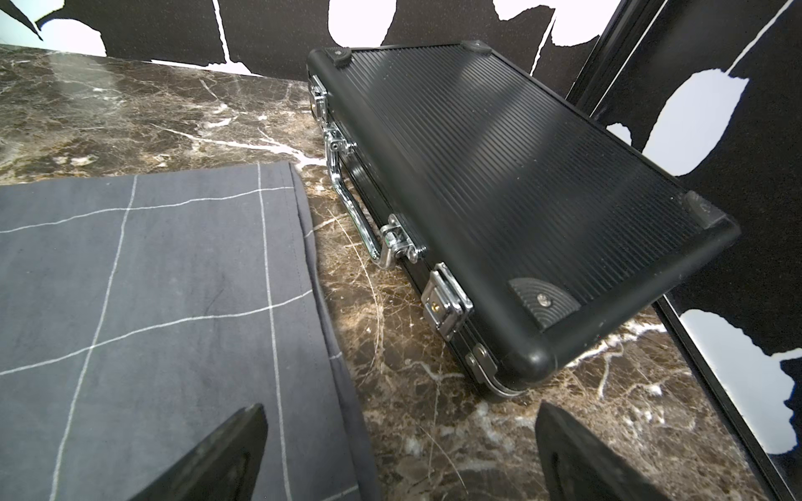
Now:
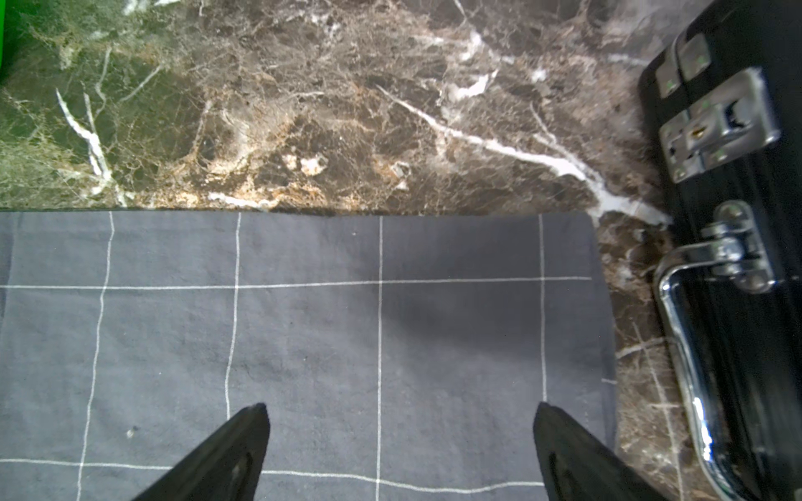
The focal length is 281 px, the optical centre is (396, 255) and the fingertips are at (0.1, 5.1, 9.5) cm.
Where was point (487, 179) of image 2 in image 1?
[228, 157]
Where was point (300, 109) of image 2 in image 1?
[80, 135]
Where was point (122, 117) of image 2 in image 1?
out of view
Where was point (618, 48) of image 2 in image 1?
[306, 108]
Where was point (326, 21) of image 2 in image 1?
[115, 99]
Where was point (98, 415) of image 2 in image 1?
out of view
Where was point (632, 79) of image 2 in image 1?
[313, 117]
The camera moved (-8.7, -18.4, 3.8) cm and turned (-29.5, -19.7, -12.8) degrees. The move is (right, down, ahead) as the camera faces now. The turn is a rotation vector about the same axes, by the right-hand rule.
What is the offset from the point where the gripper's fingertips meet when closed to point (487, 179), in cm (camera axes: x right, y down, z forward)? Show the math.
Same point in image 1: (228, 157)
Lens distortion: small
Without the rotation = (228, 157) rotated by (29.5, 19.7, 12.8) degrees = (349, -68)
Disparity in y = -68 - 179 = -247 px
Pixels from centre = -68 - 255 = -323 px
Depth = (focal length · move down - pixels from centre · move ahead) / disparity = (281 · (-18.4) - (-323) · 3.8) / (-247) = (-5170.4 - (-1227.4)) / (-247) = -3943 / (-247) = 16.0 cm
Right of the camera ≈ 5.2 cm
Down from the camera ≈ -4.0 cm
Offset = (right, down, depth) - fingertips = (5.2, -4.0, 16.0) - (0.1, 5.1, 9.5) = (5.1, -9.1, 6.5) cm
Between the fingers? no
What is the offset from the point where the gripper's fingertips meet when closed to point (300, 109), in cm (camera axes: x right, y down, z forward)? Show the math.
Same point in image 1: (80, 135)
Lens distortion: small
Without the rotation = (80, 135) rotated by (29.5, 19.7, 12.8) degrees = (205, -102)
Disparity in y = -102 - 109 = -211 px
Pixels from centre = -102 - 255 = -357 px
Depth = (focal length · move down - pixels from centre · move ahead) / disparity = (281 · (-18.4) - (-357) · 3.8) / (-211) = (-5170.4 - (-1356.6)) / (-211) = -3813.8 / (-211) = 18.1 cm
Right of the camera ≈ -6.2 cm
Down from the camera ≈ -8.8 cm
Offset = (right, down, depth) - fingertips = (-6.2, -8.8, 18.1) - (0.1, 5.1, 9.5) = (-6.3, -13.9, 8.6) cm
Between the fingers? no
